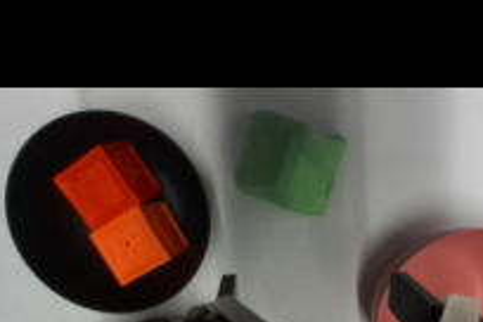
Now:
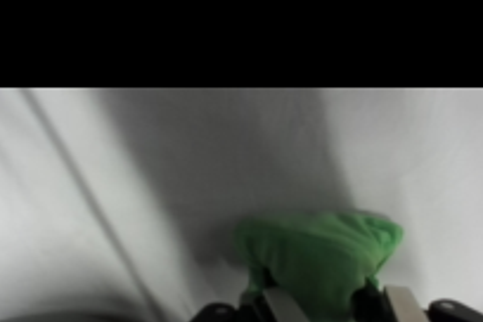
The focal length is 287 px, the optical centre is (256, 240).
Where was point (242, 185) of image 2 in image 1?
[261, 103]
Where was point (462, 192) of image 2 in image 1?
[376, 143]
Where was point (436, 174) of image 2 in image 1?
[364, 128]
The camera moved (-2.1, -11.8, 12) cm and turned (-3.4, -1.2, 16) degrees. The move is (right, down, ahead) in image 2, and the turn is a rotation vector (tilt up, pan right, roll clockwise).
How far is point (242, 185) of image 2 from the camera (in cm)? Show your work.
Match in image 1: (261, 103)
Lens distortion: small
Without the rotation = (261, 103) rotated by (3.4, 1.2, -16) degrees = (226, 85)
Parallax in y = 85 - 185 = -100 px
Pixels from centre = 85 - 240 = -155 px
Depth = (focal length * move down - pixels from centre * move ahead) / parallax = (287 * (-11.8) - (-155) * 12) / (-100) = (-3386.6 - (-1860)) / (-100) = -1526.6 / (-100) = 15.3 cm
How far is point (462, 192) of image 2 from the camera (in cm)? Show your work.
Match in image 1: (376, 143)
Lens distortion: small
Without the rotation = (376, 143) rotated by (3.4, 1.2, -16) degrees = (351, 91)
Parallax in x = 351 - 462 = -111 px
Pixels from centre = 351 - 256 = 95 px
Depth = (focal length * move right - pixels from centre * move ahead) / parallax = (287 * (-2.1) - 95 * 12) / (-111) = (-602.7 - 1140) / (-111) = -1742.7 / (-111) = 15.7 cm
